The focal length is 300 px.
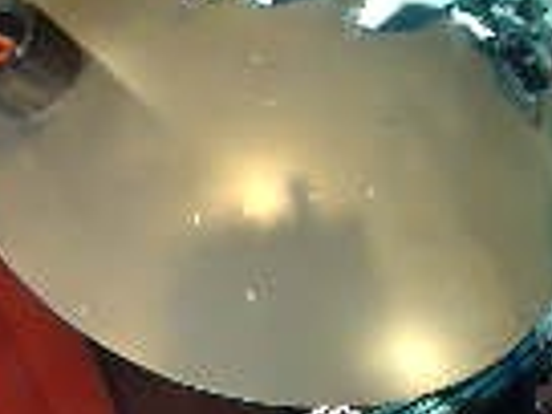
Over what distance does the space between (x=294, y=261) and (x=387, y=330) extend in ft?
0.376

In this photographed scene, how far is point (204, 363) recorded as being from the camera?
26.8cm

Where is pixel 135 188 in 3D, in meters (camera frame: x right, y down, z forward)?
(-0.132, -0.025, 0.292)

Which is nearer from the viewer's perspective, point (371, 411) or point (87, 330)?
point (87, 330)

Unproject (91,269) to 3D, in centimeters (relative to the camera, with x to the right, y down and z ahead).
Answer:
(-18.5, 5.3, 27.2)

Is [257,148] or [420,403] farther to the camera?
[420,403]

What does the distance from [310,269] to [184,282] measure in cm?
11.9

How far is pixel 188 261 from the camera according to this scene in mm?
284

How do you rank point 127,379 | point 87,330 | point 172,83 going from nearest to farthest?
point 87,330
point 172,83
point 127,379

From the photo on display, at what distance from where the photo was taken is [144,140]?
0.988ft

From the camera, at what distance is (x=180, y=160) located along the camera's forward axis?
301 millimetres

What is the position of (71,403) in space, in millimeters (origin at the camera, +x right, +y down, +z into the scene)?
(-566, 527, 595)

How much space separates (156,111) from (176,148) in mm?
46

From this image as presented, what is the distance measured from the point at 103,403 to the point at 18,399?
0.398 metres

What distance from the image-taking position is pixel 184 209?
29.2 cm

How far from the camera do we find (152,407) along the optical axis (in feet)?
2.861

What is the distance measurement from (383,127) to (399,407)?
330 mm

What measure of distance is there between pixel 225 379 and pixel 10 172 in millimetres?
343

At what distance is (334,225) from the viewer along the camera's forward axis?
0.998ft

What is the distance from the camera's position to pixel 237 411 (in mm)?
915

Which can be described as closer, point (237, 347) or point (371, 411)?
point (237, 347)

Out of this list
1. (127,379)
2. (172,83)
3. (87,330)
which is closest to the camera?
(87,330)

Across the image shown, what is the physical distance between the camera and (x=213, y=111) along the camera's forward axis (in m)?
0.312
